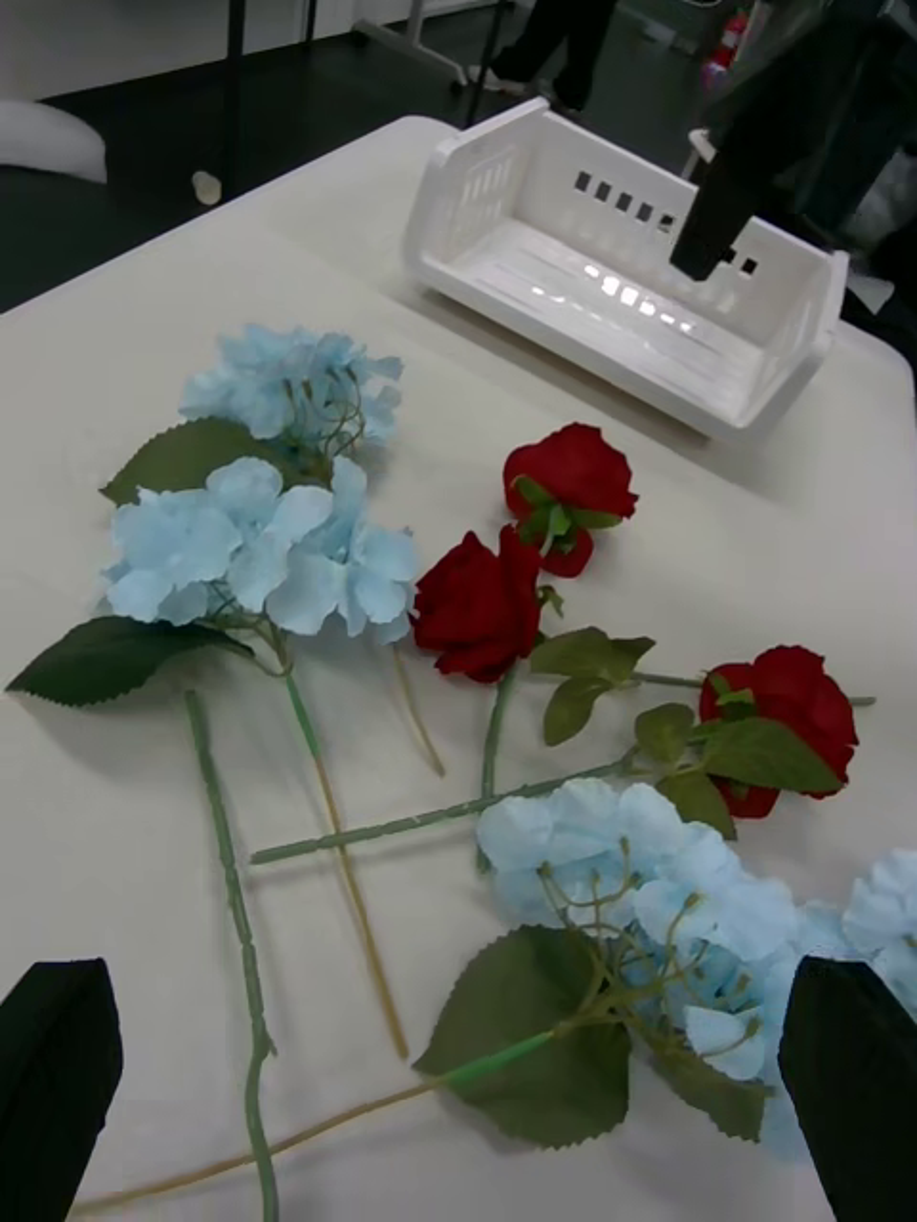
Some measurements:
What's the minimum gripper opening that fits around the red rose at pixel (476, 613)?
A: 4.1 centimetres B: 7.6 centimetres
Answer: B
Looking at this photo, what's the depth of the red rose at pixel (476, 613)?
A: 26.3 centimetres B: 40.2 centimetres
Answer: B
